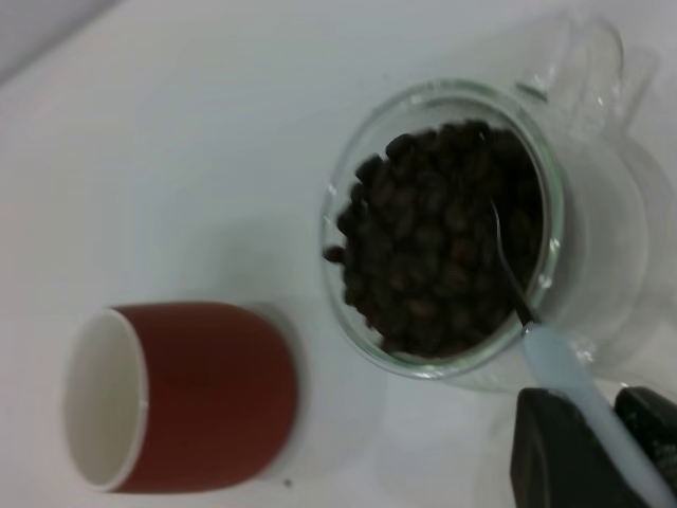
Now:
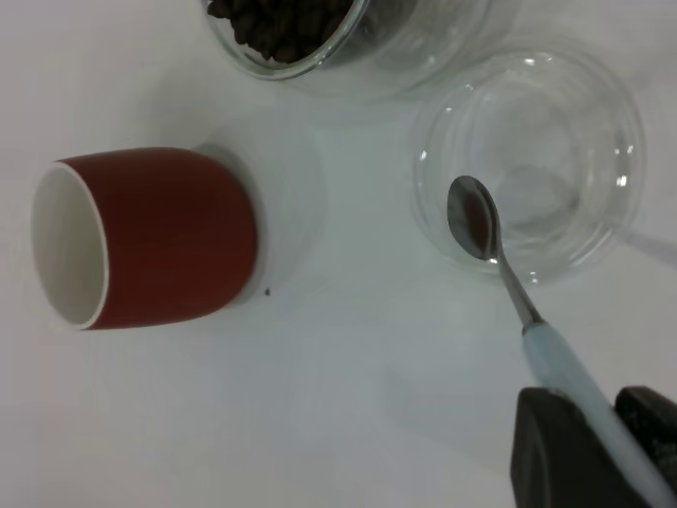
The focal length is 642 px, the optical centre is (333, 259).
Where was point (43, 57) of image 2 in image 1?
[130, 140]
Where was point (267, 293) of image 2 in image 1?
[287, 483]
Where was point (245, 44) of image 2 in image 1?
[353, 307]
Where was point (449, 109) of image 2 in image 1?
hidden
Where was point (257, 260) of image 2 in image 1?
[284, 444]
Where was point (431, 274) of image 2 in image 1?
out of view
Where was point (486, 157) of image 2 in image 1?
hidden
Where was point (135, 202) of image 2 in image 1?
[182, 379]
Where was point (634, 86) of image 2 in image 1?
out of view
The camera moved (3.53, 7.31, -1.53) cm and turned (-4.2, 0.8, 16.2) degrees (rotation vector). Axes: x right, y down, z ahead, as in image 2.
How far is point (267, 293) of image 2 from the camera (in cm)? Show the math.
Match in image 1: (287, 483)
Lens distortion: small
Corrected for the turn = (287, 483) rotated by (4.2, -0.8, -16.2) degrees = (336, 437)
Disparity in y = 437 - 293 = 144 px
Pixels from centre = 437 - 259 = 178 px
Depth = (focal length * move down - pixels from centre * move ahead) / disparity = (642 * 7.31 - 178 * (-1.53)) / 144 = (4693.02 - (-272.34)) / 144 = 4965.36 / 144 = 34.5 cm
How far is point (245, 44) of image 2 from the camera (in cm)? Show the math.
Match in image 1: (353, 307)
Lens distortion: small
Corrected for the turn = (353, 307) rotated by (4.2, -0.8, -16.2) degrees = (350, 254)
Disparity in y = 254 - 44 = 210 px
Pixels from centre = 254 - 259 = -5 px
Depth = (focal length * move down - pixels from centre * move ahead) / disparity = (642 * 7.31 - (-5) * (-1.53)) / 210 = (4693.02 - 7.65) / 210 = 4685.37 / 210 = 22.3 cm
